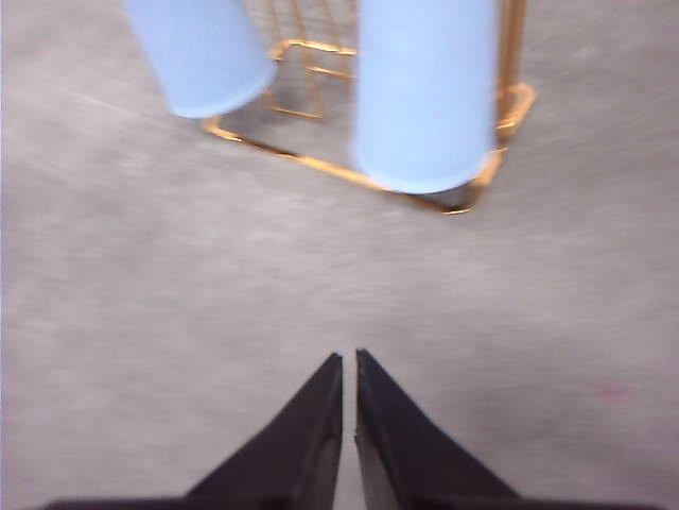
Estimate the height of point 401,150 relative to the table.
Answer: ~6.5 cm.
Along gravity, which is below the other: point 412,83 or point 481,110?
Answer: Point 481,110.
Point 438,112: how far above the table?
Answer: ~8.4 cm.
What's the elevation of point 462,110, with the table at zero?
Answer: ~8.2 cm.
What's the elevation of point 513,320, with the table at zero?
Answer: ~0.0 cm.
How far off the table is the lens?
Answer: ~24.8 cm.
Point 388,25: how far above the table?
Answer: ~12.5 cm.
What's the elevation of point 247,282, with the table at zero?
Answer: ~0.0 cm.
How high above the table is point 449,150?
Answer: ~6.2 cm.
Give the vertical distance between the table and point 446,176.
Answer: ~4.7 cm.
